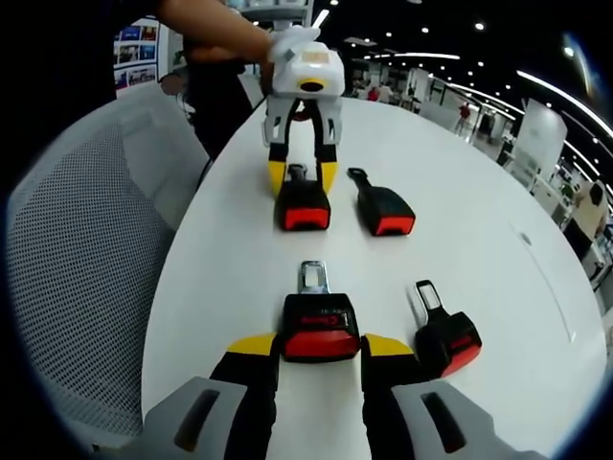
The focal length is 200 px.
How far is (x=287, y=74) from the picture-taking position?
5.79 inches

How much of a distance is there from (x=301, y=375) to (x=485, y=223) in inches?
14.61

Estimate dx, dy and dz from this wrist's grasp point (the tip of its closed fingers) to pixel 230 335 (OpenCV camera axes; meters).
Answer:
(-0.067, 0.014, 0.008)

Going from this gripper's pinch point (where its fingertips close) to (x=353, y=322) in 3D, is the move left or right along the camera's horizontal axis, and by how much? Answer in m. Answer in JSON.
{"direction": "right", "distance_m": 0.021}

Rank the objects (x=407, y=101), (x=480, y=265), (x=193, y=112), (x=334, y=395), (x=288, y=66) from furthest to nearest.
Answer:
(x=407, y=101) > (x=193, y=112) > (x=480, y=265) > (x=288, y=66) > (x=334, y=395)

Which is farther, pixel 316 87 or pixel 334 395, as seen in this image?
pixel 316 87

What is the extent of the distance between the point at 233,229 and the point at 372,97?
588.0 cm

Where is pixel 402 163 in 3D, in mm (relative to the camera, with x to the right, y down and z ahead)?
(193, -158, 386)

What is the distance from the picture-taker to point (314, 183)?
9.48 inches

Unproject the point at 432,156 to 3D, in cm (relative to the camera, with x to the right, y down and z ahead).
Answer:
(33.1, -22.2, 46.0)

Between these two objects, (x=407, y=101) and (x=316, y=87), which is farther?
(x=407, y=101)

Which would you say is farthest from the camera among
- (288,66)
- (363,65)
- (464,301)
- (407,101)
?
(363,65)

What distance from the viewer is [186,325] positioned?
0.132m

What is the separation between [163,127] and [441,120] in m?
1.586

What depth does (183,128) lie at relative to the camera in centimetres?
26.8

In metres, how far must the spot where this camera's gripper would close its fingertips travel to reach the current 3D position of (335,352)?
0.021

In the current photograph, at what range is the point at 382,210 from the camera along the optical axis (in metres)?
0.205

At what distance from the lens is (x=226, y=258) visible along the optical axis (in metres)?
0.185

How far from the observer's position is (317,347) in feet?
0.352

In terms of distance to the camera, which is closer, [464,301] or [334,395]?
[334,395]

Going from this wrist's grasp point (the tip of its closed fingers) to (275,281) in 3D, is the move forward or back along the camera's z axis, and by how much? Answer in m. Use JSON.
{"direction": "forward", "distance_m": 0.047}

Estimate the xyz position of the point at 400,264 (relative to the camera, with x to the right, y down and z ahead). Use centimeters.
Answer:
(9.1, 2.9, 19.4)

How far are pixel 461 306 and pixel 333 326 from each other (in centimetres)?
14.9

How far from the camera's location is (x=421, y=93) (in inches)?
165.50

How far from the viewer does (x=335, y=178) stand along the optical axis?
30.4cm

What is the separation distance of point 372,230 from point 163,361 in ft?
0.784

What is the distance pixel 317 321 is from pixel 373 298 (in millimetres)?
72
